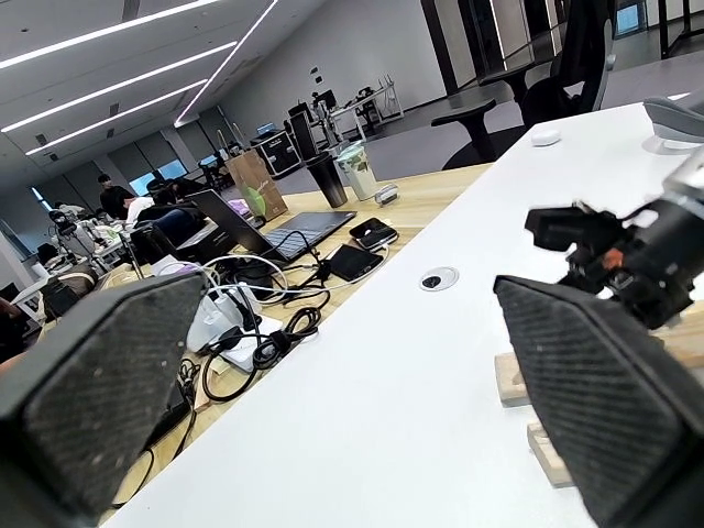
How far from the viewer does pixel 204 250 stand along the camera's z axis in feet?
3.83

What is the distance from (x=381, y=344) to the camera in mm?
433

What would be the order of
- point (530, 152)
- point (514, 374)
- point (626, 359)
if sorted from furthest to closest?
1. point (530, 152)
2. point (514, 374)
3. point (626, 359)

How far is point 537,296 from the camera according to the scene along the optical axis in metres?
0.07

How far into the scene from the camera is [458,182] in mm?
828

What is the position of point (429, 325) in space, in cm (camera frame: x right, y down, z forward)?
(10.2, 6.7, 42.5)

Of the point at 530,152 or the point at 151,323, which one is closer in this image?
the point at 151,323

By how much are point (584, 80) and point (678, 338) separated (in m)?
1.25

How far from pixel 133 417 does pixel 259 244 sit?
0.89 metres

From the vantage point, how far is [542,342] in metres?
0.07

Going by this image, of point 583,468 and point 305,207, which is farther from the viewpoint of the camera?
point 305,207

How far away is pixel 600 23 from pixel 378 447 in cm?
137.0

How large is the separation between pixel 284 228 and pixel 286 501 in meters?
0.94

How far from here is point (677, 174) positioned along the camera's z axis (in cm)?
19.6

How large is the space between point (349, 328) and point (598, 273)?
0.33 m

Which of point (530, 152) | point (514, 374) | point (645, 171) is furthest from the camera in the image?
point (530, 152)

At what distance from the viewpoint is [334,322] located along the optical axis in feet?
1.71

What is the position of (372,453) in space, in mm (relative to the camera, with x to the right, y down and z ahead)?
(21, 169, 311)

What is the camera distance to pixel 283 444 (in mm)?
363

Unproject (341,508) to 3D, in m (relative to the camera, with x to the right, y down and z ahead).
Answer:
(-0.007, 0.199, 0.281)

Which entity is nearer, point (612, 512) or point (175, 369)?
point (612, 512)

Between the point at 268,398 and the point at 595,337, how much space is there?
0.43 meters

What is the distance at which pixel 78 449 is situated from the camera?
0.166ft
